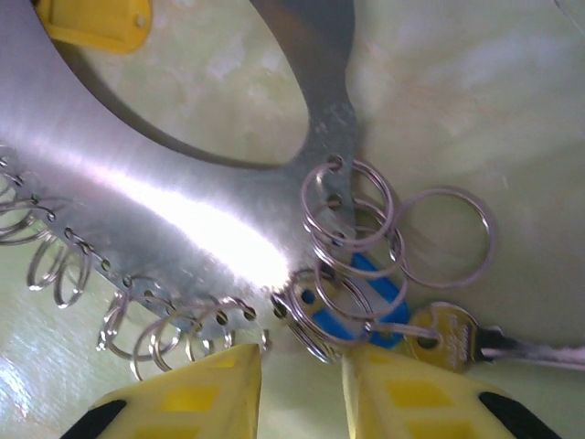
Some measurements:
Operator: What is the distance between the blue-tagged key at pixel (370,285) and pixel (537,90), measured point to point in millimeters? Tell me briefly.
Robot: 59mm or so.
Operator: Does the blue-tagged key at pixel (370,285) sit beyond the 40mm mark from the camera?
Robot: yes
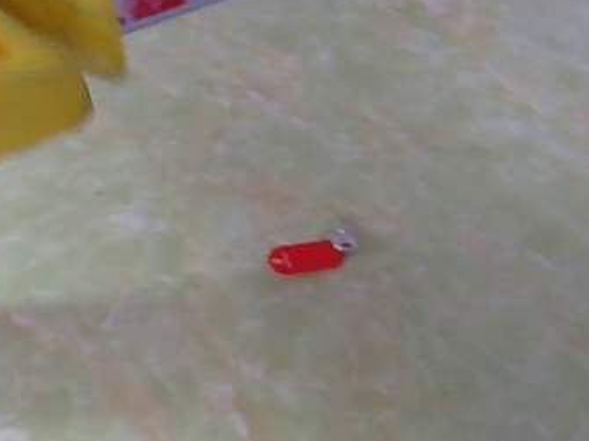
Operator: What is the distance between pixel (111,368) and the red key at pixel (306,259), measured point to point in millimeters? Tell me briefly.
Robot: 132mm or so.
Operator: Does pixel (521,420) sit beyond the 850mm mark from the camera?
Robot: no
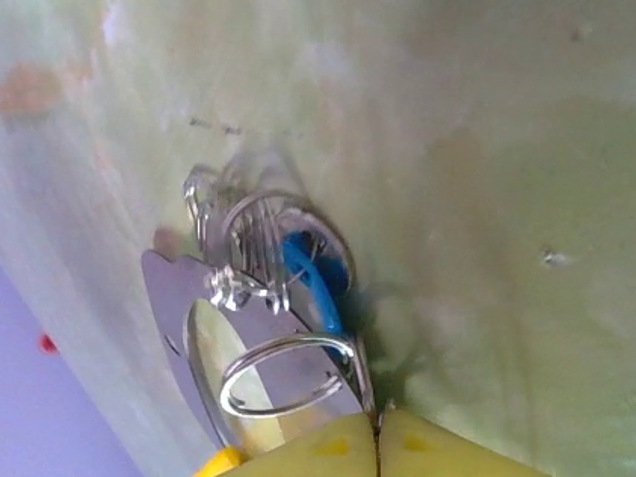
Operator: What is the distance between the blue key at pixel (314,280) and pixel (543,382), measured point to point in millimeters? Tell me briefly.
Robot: 43mm or so.
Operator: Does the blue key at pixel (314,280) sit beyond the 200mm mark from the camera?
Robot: no
